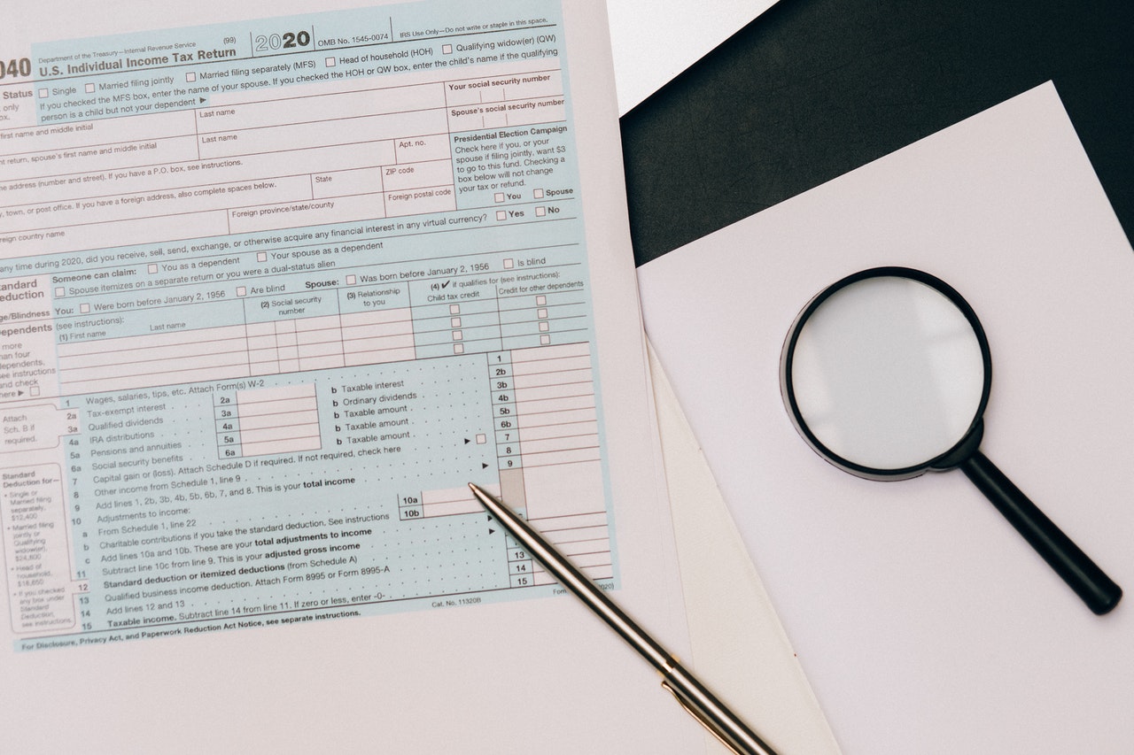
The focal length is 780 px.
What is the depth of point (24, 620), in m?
0.280
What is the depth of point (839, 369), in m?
0.256
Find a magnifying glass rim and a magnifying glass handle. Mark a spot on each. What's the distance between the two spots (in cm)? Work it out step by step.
Magnifying glass rim: at (789, 362), depth ≈ 25.8 cm
Magnifying glass handle: at (1044, 535), depth ≈ 25.6 cm
Difference in the image plane ≈ 10.0 cm
Depth difference = 25.8 - 25.6 = 0.2 cm
Straight-line distance = sqrt(difference in the image plane^2 + depth difference^2) = sqrt(10.0^2 + 0.2^2) = 10.0 cm
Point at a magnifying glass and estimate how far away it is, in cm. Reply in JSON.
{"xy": [910, 396], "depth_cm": 25.3}
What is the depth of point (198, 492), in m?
0.279
